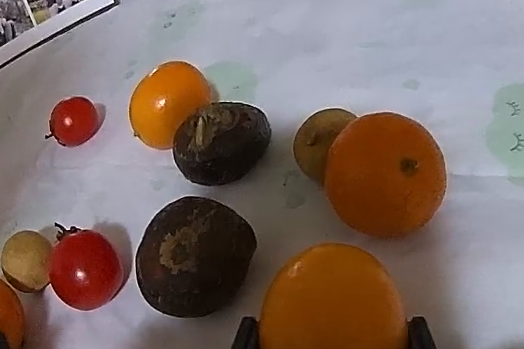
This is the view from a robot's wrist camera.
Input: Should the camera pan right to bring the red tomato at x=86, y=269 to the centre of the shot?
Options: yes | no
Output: no
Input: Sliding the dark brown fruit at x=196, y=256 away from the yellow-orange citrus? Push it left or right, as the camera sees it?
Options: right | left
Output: left
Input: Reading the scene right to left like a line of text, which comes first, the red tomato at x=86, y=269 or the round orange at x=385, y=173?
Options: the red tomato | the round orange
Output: the round orange
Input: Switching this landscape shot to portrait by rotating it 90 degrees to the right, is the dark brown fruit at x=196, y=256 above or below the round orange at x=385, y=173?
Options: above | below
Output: above
